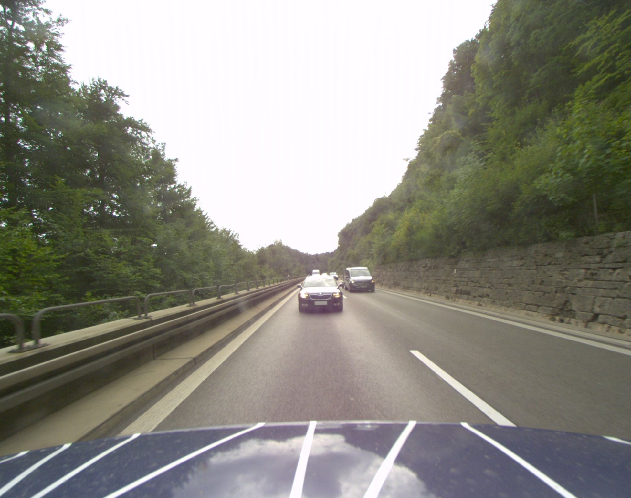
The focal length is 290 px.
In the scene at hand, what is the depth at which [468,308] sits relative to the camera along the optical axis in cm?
1196

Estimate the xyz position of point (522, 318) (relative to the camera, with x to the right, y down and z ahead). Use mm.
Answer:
(6452, 2177, 9035)

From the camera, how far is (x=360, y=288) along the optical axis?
2381 cm

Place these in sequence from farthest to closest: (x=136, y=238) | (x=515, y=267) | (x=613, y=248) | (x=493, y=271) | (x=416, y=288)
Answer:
(x=416, y=288) > (x=136, y=238) > (x=493, y=271) > (x=515, y=267) > (x=613, y=248)

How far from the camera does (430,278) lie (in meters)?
17.2

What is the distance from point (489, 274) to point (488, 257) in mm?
823

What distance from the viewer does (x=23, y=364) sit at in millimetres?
2901

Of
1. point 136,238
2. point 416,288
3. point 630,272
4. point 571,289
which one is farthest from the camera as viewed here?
point 416,288

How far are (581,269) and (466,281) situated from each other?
5.60m

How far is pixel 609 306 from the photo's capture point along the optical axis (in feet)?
21.4

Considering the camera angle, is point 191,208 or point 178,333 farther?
point 191,208

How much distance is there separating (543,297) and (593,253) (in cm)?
175

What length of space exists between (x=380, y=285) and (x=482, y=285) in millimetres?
17896

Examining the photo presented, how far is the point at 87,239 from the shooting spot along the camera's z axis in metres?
13.0

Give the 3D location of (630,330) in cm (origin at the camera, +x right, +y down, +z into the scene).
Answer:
(647, 169, 596)

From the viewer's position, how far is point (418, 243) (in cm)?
1991

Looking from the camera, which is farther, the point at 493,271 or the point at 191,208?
the point at 191,208

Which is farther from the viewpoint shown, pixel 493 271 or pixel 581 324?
pixel 493 271

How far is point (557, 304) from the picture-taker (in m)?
7.94

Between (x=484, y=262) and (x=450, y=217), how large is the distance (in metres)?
3.65

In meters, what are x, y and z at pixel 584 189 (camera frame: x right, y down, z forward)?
(7.69, -1.67, 8.63)

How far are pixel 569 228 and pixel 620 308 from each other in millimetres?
2777

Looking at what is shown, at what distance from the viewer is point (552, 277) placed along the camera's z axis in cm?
841
